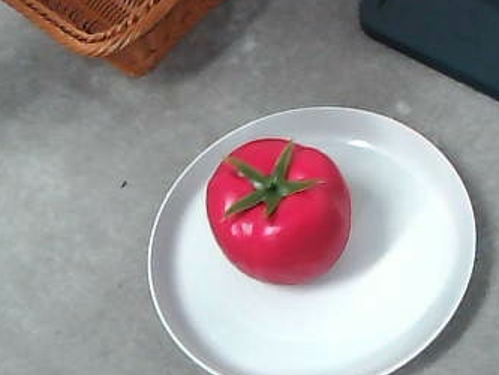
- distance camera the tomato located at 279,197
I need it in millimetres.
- about 345 millimetres
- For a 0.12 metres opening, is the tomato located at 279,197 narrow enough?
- yes
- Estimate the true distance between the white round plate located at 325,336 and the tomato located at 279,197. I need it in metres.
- about 0.083 metres
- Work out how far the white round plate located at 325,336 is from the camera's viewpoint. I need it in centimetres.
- about 37.1 centimetres
